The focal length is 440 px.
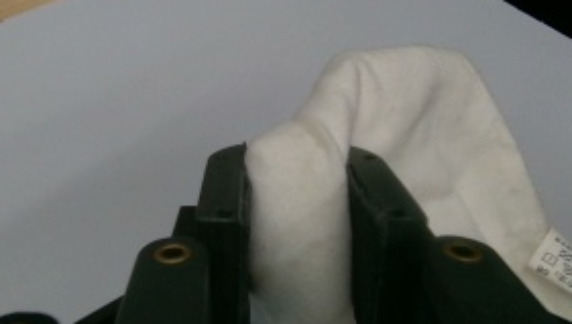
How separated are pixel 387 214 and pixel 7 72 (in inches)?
11.77

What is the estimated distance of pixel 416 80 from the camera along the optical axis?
11.9cm

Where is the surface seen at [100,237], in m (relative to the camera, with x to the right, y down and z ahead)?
(-0.101, 0.041, 0.232)

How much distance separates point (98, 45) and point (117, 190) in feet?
0.415

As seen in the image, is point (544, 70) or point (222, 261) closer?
point (222, 261)

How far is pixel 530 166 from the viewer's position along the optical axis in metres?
0.332

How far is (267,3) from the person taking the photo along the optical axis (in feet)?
1.255

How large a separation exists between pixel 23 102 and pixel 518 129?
0.356 m

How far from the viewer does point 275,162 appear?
92 millimetres

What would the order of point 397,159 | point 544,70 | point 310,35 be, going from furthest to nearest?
point 544,70, point 310,35, point 397,159

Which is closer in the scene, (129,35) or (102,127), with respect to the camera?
(102,127)

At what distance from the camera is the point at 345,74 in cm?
10.8

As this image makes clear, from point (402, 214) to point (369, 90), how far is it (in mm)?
43

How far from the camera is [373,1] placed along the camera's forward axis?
416mm

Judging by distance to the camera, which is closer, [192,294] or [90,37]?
[192,294]

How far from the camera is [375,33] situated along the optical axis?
387 millimetres

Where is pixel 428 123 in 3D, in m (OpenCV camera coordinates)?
(0.039, -0.011, 0.126)

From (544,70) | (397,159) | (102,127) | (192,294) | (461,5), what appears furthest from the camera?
(461,5)

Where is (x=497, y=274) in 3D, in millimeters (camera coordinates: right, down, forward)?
(30, 16, 67)

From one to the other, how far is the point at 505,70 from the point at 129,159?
12.67 inches

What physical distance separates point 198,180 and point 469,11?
32.5 centimetres

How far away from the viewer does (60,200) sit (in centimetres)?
23.9

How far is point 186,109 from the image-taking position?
296mm
